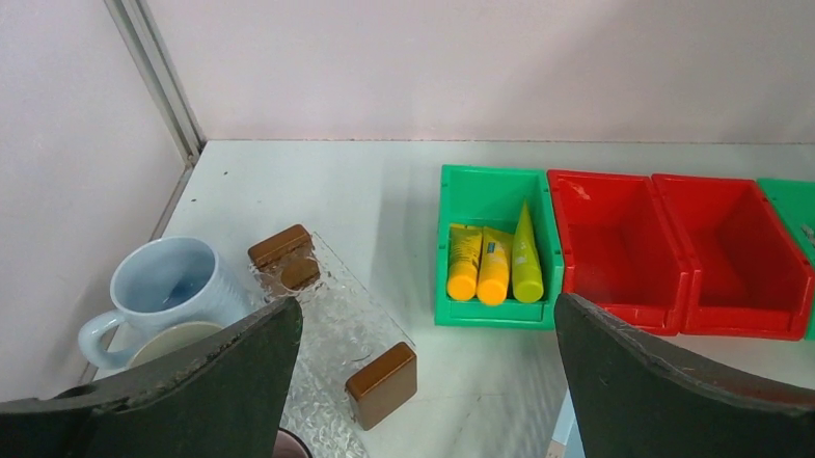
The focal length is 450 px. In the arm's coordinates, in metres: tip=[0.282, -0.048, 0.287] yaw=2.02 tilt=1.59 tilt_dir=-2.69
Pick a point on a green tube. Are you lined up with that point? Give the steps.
Green tube: at (526, 279)
Going straight down, the gripper lands: below the picture
Gap right in the picture: about 0.096 m
Gap up in the picture: about 0.174 m
Picture right, in the arm's axes = (cos(yaw), sin(yaw)) = (cos(2.02), sin(2.02)) = (-0.434, 0.901)
Picture up, in the arm's axes = (-sin(yaw), cos(yaw)) = (-0.901, -0.434)
Move = gap right * picture right + gap up * picture up = 0.096 * (-0.434, 0.901) + 0.174 * (-0.901, -0.434) = (-0.198, 0.011) m
Target = tip + move = (0.282, -0.048) + (-0.198, 0.011) = (0.084, -0.037) m
Distance to move = sqrt((-0.198)^2 + 0.011^2) = 0.198 m
Lined up (within 0.02 m)? 0.198 >= 0.02, so no
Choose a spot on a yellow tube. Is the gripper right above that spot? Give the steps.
Yellow tube: at (493, 283)
Going straight down, the gripper lands: below the picture
Gap right in the picture: about 0.064 m
Gap up in the picture: about 0.169 m
Picture right, in the arm's axes = (cos(yaw), sin(yaw)) = (cos(2.02), sin(2.02)) = (-0.434, 0.901)
Picture up, in the arm's axes = (-sin(yaw), cos(yaw)) = (-0.901, -0.434)
Move = gap right * picture right + gap up * picture up = 0.064 * (-0.434, 0.901) + 0.169 * (-0.901, -0.434) = (-0.180, -0.016) m
Target = tip + move = (0.282, -0.048) + (-0.180, -0.016) = (0.102, -0.064) m
Distance to move = sqrt((-0.180)^2 + (-0.016)^2) = 0.181 m
Lined up (within 0.02 m)? 0.181 >= 0.02, so no
